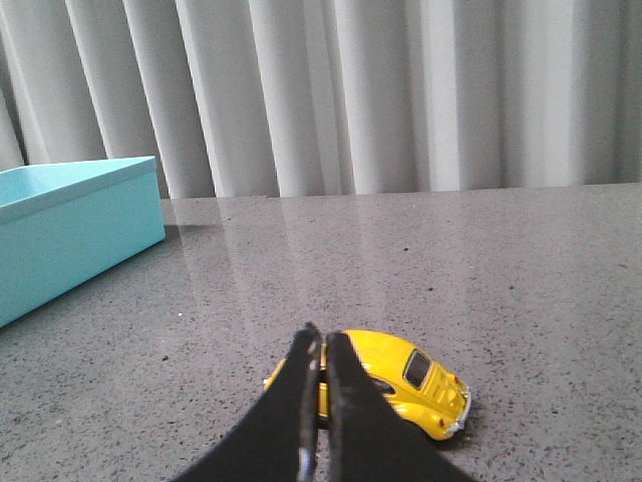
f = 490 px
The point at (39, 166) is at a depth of 26.2 inches.
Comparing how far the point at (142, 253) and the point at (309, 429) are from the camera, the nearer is the point at (309, 429).
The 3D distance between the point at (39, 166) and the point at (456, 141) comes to 21.8 inches.
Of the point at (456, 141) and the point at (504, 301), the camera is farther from the point at (456, 141).
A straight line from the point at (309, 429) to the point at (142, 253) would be 21.1 inches long.
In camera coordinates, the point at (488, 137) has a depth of 24.8 inches.
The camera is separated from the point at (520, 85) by 23.7 inches.
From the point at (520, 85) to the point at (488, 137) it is 2.7 inches.
